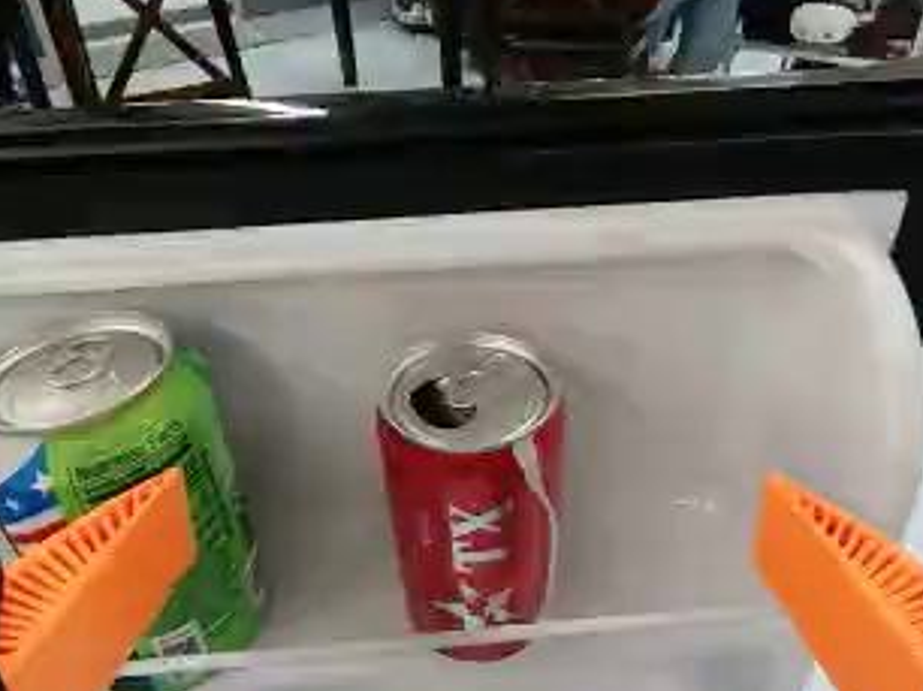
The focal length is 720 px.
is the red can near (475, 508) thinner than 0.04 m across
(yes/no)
No.
